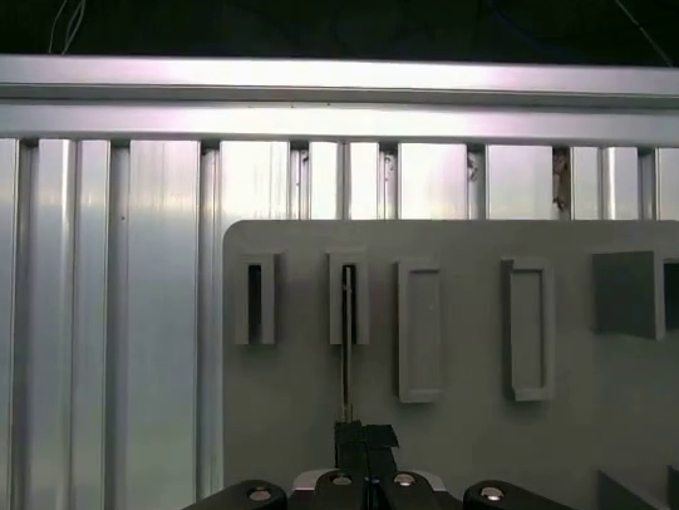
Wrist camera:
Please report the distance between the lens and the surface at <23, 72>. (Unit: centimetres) 21 cm
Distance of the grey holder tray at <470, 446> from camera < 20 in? yep
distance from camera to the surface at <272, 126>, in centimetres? 22 cm
